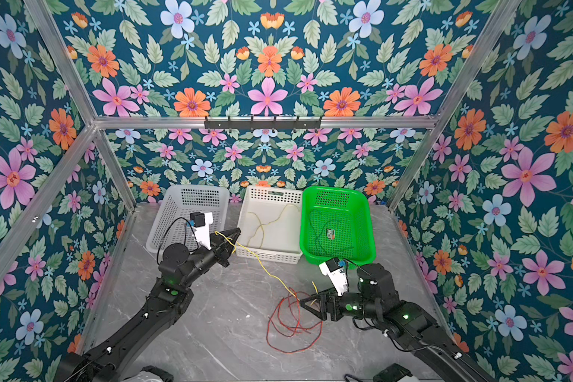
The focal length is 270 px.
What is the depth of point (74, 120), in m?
0.877
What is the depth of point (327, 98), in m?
0.897
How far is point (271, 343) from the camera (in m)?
0.852
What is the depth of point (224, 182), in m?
1.172
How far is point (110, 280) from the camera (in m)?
1.025
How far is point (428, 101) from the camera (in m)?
0.908
